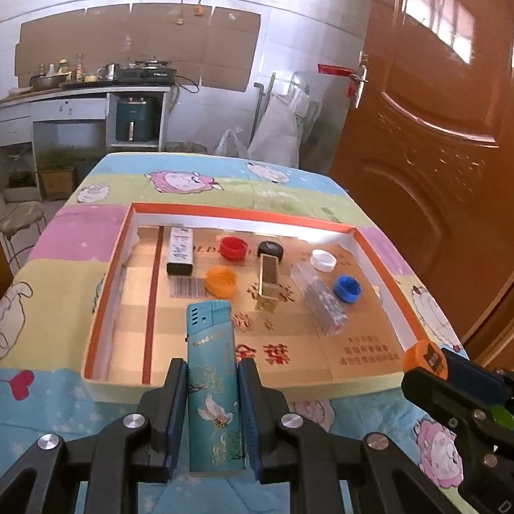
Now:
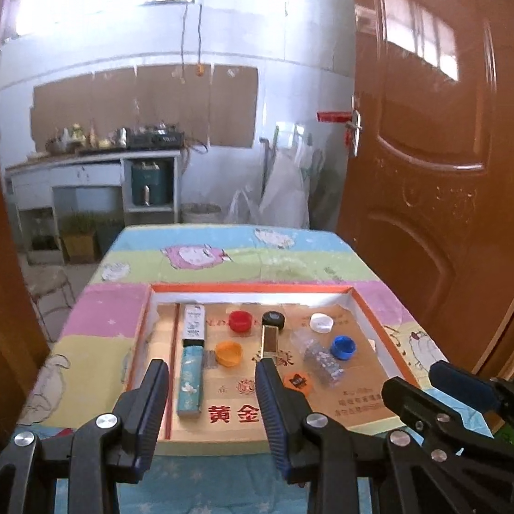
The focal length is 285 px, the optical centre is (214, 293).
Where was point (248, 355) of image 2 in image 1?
[243, 286]
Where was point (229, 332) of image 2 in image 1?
[221, 259]
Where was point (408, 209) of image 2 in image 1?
[408, 167]
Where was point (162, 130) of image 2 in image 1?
[152, 65]
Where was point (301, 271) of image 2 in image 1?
[297, 206]
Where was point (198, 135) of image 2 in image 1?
[190, 75]
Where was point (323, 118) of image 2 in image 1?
[324, 70]
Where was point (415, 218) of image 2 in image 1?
[414, 176]
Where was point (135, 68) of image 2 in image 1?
[130, 5]
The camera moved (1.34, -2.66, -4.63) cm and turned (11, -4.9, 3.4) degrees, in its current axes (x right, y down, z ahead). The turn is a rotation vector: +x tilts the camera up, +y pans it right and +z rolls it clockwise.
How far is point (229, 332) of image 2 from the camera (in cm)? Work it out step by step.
Match in image 1: (221, 259)
Lens distortion: small
With the camera's turn undone = (221, 259) rotated by (-11, 4.9, -3.4) degrees = (245, 313)
Disparity in y = 313 - 332 = -19 px
Pixels from centre = 313 - 293 = 20 px
Depth = (focal length * move down - pixels from centre * move ahead) / disparity = (285 * (-2.66) - 20 * (-4.63)) / (-19) = (-758.1 - (-92.6)) / (-19) = -665.5 / (-19) = 35.0 cm
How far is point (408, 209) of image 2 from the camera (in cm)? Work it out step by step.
Match in image 1: (408, 167)
Lens distortion: too large to triangulate
Depth by eye: about 66.0 cm
